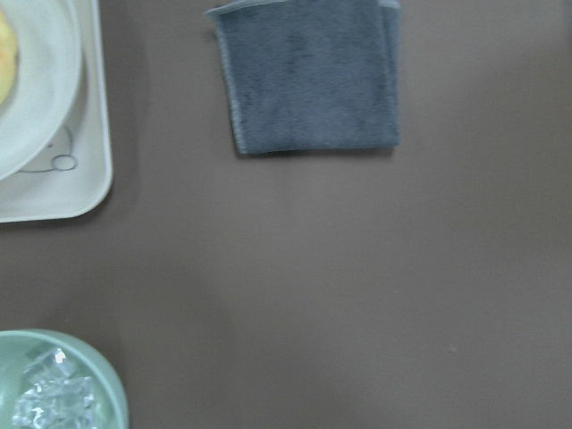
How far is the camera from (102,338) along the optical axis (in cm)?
31.1

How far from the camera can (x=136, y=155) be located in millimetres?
312

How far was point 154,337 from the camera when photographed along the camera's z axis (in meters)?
0.31

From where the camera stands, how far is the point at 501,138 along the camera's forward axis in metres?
0.32

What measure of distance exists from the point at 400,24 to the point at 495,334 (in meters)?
0.25

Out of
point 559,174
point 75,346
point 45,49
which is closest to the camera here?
point 75,346

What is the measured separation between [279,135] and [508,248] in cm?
19.9

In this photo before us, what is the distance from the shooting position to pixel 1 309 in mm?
308

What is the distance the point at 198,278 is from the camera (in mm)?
314

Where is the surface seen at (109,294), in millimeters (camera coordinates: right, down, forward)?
(-134, 61, 311)

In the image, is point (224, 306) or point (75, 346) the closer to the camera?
point (75, 346)

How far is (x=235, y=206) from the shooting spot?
0.32 meters

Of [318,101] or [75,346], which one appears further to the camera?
[318,101]

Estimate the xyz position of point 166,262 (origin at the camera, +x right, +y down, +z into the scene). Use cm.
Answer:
(-9.1, 3.7, 31.3)

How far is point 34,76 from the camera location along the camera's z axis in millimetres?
305

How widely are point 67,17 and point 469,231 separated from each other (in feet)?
1.11

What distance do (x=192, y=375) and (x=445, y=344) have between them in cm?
19.6

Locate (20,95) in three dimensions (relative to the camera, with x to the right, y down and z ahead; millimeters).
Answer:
(-198, -87, 305)

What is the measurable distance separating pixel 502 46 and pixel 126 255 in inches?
13.12

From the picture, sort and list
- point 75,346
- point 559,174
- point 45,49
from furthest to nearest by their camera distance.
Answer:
1. point 559,174
2. point 45,49
3. point 75,346

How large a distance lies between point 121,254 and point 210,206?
0.248 feet

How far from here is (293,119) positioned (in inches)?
12.04

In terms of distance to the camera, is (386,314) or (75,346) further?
(386,314)
